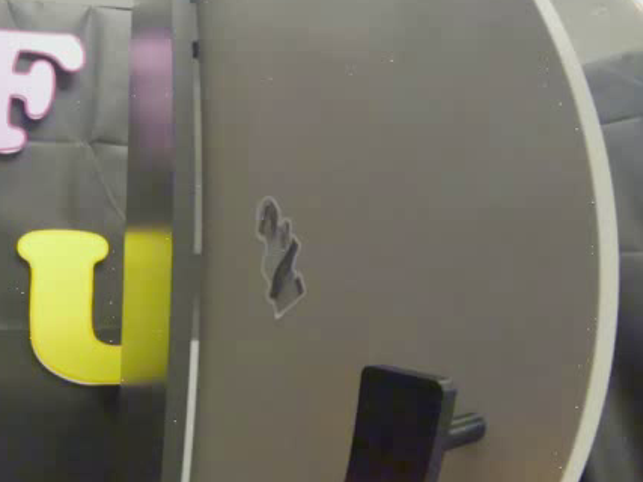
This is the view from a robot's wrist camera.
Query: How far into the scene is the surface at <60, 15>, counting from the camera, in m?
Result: I'd say 0.943 m.
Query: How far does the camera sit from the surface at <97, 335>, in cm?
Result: Close to 85.7 cm.
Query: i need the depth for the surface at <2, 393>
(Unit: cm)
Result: Depth: 71.5 cm.
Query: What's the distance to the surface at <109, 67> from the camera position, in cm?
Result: About 98.2 cm from the camera.
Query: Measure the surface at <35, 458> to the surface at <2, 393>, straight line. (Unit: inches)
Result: Estimated: 6.7 in.
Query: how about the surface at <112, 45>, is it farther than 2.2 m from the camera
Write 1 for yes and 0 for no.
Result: 0
